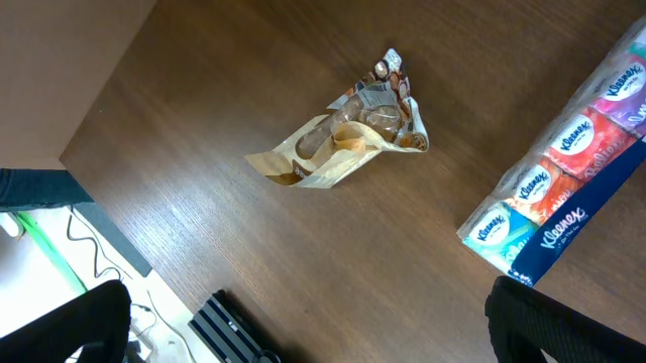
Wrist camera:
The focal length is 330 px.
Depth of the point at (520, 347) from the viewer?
8.1 cm, roughly.
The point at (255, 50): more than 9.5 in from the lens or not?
yes
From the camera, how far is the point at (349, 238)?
40.2 cm.
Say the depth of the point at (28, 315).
Depth: 174.4 cm.
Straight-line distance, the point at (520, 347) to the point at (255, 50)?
Estimated: 44.0 cm.
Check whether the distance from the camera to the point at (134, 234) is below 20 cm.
no
